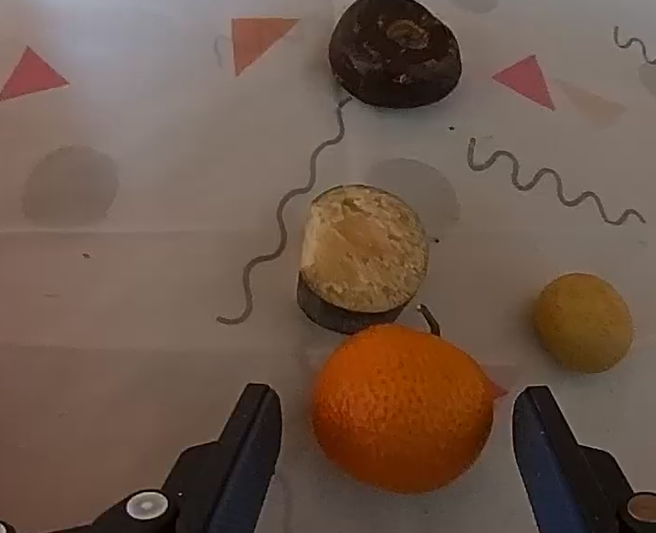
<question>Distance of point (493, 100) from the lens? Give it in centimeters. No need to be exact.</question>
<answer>~19 cm</answer>
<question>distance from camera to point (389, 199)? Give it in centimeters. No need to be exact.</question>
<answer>~14 cm</answer>
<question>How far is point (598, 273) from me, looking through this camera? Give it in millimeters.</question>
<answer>~165 mm</answer>
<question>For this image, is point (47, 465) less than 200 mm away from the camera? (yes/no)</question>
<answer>yes</answer>
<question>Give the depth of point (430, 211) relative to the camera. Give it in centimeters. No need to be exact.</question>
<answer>~17 cm</answer>
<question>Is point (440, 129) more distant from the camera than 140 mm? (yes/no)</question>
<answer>yes</answer>
